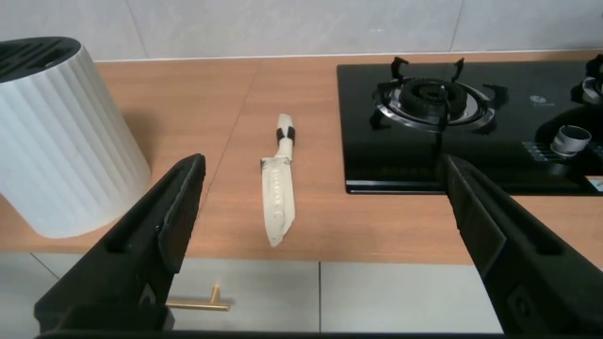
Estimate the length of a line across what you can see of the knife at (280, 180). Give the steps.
Physical span ≈ 4.4 cm
Opposite edges: (261, 180), (292, 180)
Span in the image = 292 - 261 = 31 px
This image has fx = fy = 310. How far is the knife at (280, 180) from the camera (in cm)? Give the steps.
Depth = focal length · physical span / span in the image = 310 · 4.4 / 31 = 44.0 cm
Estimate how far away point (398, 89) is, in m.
0.59
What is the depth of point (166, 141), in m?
0.51
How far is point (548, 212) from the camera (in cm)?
38.3
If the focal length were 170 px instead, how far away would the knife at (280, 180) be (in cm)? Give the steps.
Depth = focal length · physical span / span in the image = 170 · 4.4 / 31 = 24.1 cm
